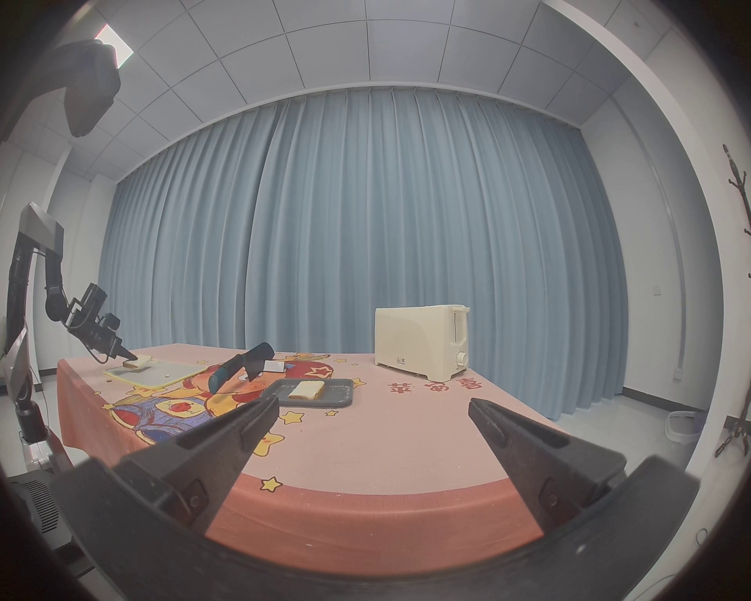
Question: Can you estimate how wide the cream toaster at [423, 341] actually is? Round it. Reply in plain English.
Answer: Looks like 0.15 meters.

Question: Does the grey tray at [337, 395] or the cream toaster at [423, 341] sit farther from the camera? Reply in plain English.
Answer: It would be the cream toaster.

Question: longest dimension the cream toaster at [423, 341]
Round it. Reply in plain English.
Answer: It's about 0.23 meters long.

